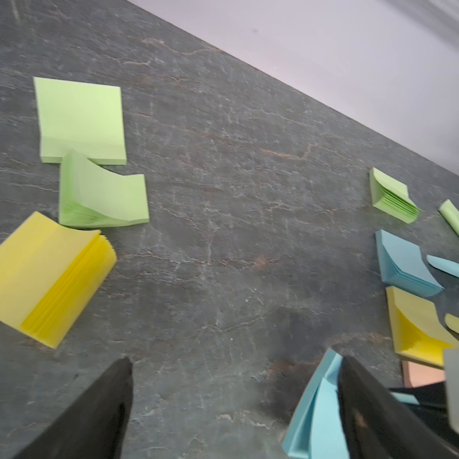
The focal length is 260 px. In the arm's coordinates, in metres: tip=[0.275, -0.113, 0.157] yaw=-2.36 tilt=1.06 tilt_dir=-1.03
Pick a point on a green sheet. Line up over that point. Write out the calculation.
Green sheet: at (79, 109)
Spot straight below the gripper: (160, 384)
Gap right in the picture ≈ -0.119 m
Gap up in the picture ≈ 0.232 m
Picture right, in the arm's axes = (cos(yaw), sin(yaw)) = (cos(-2.36), sin(-2.36)) = (-0.710, -0.704)
Picture up, in the arm's axes = (-sin(yaw), cos(yaw)) = (0.704, -0.710)
Move = gap right * picture right + gap up * picture up = -0.119 * (-0.710, -0.704) + 0.232 * (0.704, -0.710) = (0.248, -0.081) m
Goal = tip + move = (0.275, -0.113) + (0.248, -0.081) = (0.523, -0.194) m
Length of the move = sqrt(0.248^2 + (-0.081)^2) = 0.261 m
Lined up already (within 0.02 m)? 0.261 >= 0.02, so no
